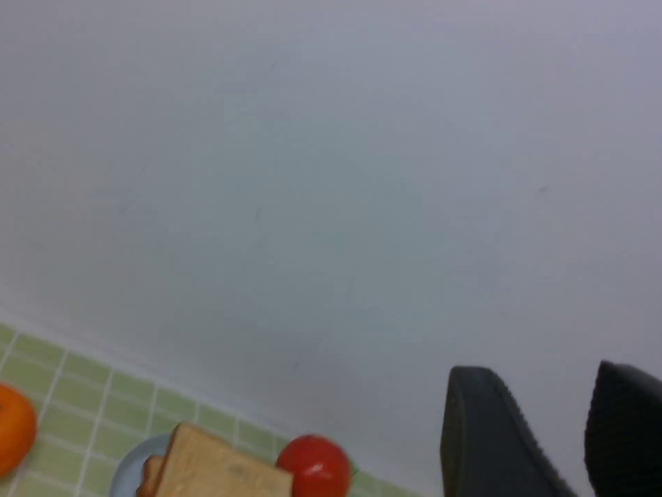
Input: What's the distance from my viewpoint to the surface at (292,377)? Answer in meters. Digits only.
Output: 0.670
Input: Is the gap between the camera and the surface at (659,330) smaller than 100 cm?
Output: yes
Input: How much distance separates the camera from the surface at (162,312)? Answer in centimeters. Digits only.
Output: 61.2
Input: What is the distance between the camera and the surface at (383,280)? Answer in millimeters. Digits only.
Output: 615
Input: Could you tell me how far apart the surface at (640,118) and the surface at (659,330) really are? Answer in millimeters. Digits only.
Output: 247
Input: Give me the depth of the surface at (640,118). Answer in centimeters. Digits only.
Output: 55.4
